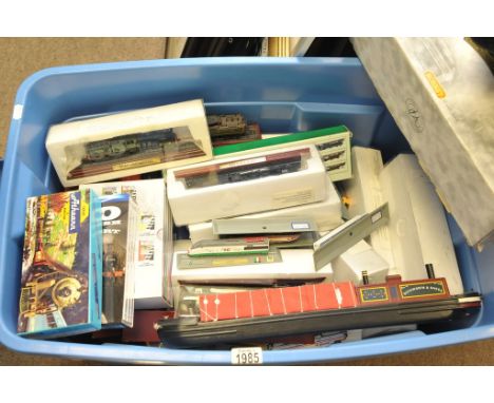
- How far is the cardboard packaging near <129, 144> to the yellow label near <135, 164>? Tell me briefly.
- About 2.6 centimetres, straight-line.
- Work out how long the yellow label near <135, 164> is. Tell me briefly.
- Roughly 5.8 centimetres.
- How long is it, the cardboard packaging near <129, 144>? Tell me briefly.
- Approximately 18.2 centimetres.
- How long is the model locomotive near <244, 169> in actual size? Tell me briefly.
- Around 15.2 centimetres long.
